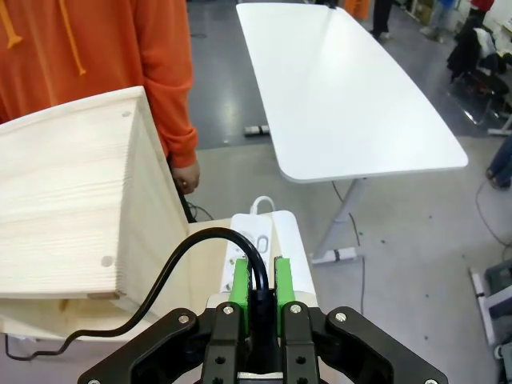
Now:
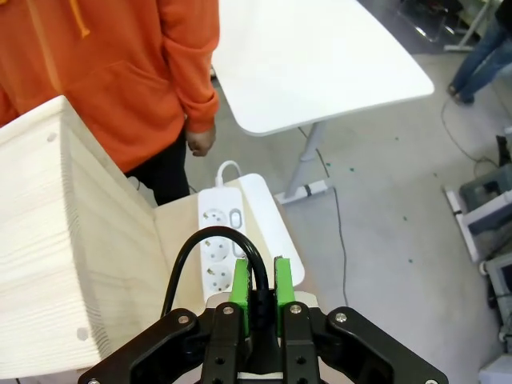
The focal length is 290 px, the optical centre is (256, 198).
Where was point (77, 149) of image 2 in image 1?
[143, 131]
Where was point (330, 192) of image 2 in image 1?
[359, 260]
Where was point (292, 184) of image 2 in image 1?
[322, 245]
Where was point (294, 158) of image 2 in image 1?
[327, 221]
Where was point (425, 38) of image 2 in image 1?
[470, 120]
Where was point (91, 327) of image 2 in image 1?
[117, 257]
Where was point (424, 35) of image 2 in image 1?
[470, 118]
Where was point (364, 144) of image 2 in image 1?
[398, 218]
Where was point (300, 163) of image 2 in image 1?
[332, 224]
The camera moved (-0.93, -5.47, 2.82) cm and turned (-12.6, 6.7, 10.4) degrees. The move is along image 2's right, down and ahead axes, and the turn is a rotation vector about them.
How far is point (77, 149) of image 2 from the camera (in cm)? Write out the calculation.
Same point in image 1: (143, 131)
Lens distortion: too large to triangulate
Estimated depth ~ 19.9 cm
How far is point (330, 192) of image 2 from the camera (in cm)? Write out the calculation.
Same point in image 1: (359, 260)
Lens distortion: too large to triangulate
Estimated depth ~ 152.3 cm
